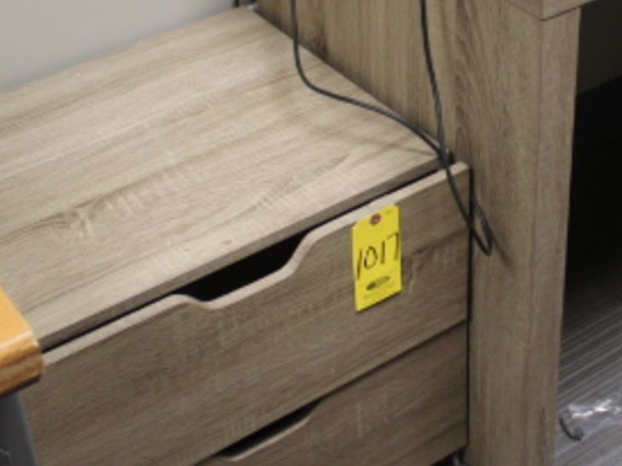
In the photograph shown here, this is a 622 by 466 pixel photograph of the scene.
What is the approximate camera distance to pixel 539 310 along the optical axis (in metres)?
1.32

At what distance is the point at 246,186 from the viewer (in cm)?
128

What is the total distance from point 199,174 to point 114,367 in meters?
0.22

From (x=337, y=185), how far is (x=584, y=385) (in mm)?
595

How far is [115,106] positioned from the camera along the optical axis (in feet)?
4.65

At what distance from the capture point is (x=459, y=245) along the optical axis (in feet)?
4.44

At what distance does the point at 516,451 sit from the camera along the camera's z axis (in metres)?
1.47

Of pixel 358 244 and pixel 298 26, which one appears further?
pixel 298 26

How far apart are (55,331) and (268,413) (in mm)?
272

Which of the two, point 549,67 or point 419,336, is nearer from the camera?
point 549,67

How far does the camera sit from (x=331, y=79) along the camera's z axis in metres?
1.44

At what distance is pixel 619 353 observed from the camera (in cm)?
173

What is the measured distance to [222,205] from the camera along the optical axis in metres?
1.26

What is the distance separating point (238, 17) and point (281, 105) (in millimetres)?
223

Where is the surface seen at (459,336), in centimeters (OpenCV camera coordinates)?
(17, 12, 144)

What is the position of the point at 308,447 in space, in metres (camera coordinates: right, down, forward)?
(0.00, 0.22, 1.39)

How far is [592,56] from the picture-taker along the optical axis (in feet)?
6.97

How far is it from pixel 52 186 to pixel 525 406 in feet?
1.80

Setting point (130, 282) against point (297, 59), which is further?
point (297, 59)

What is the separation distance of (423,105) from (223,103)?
0.73 ft

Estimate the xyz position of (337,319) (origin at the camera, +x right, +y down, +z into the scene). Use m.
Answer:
(0.03, 0.09, 1.30)
